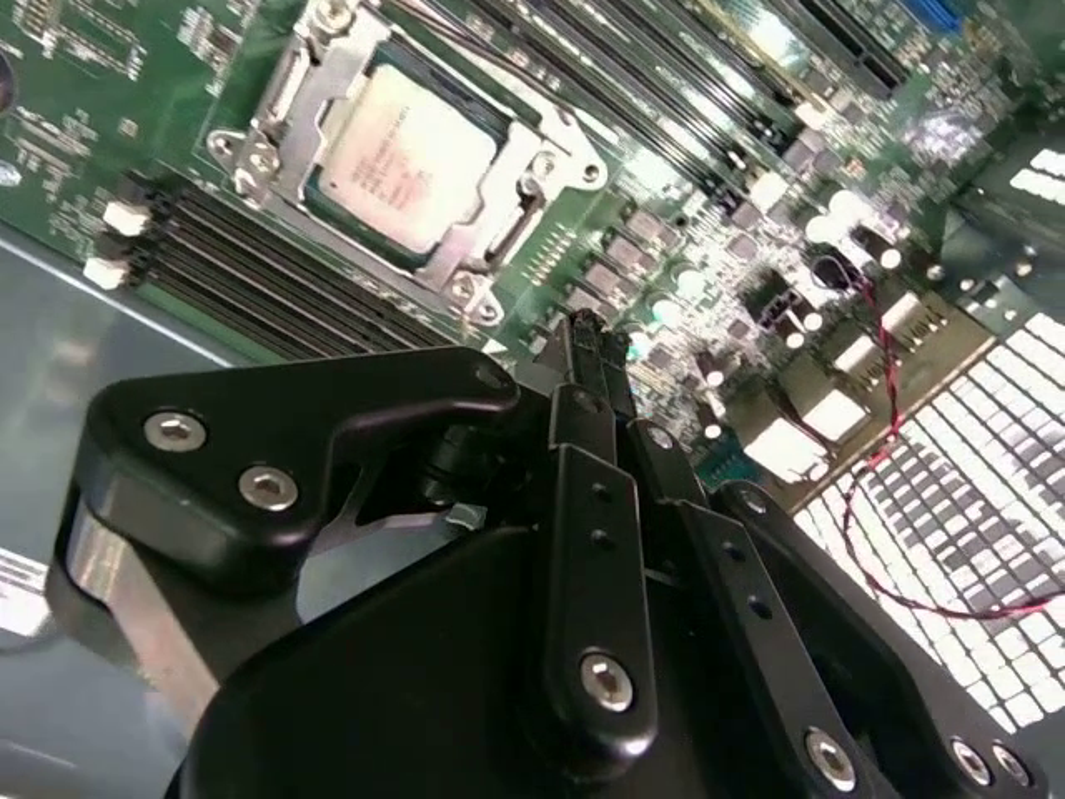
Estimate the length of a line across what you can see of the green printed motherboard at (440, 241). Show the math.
True size ≈ 28.8 cm
Opposite edges: (40, 241), (941, 241)
Size in pixels = 941 - 40 = 901 px
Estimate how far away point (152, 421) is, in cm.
7.3
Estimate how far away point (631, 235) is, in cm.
20.5
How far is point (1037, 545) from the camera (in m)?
0.150
